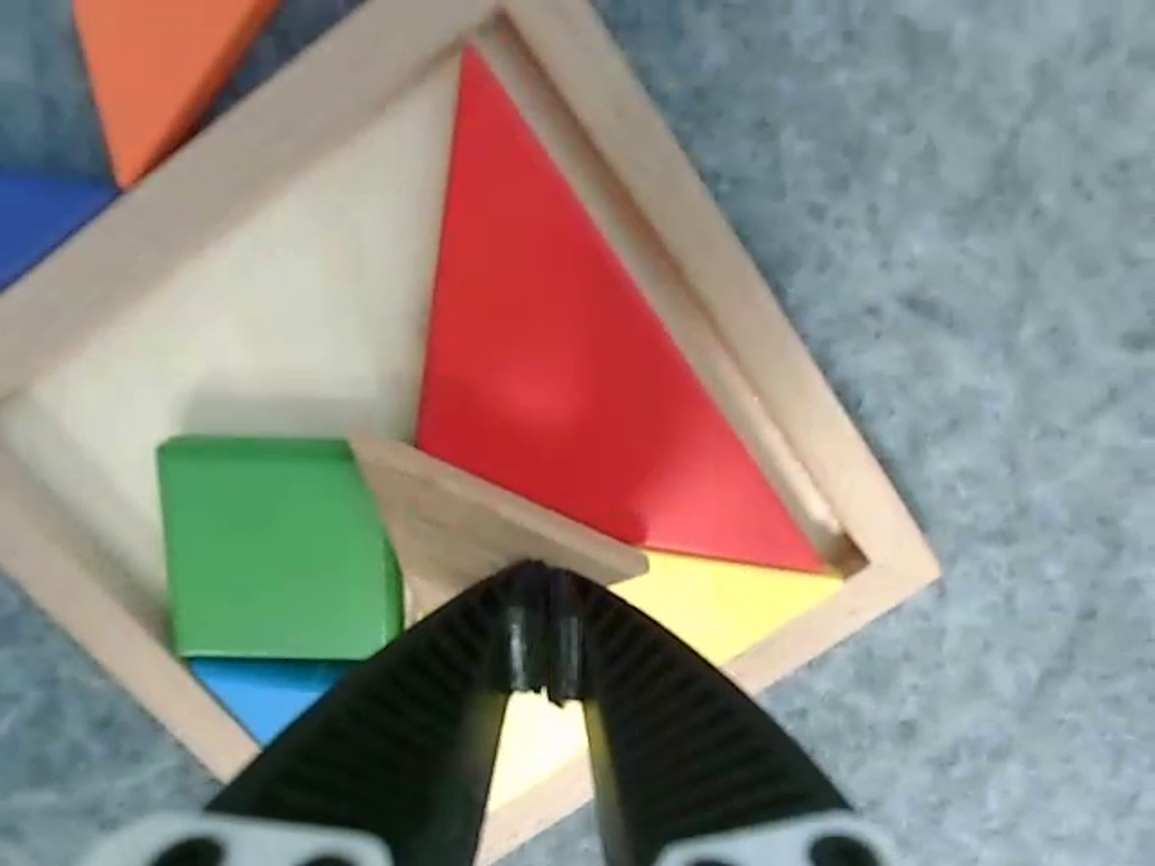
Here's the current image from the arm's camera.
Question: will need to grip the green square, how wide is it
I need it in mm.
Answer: 33

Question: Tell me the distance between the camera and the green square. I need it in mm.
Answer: 126

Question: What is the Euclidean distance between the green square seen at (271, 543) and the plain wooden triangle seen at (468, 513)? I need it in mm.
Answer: 31

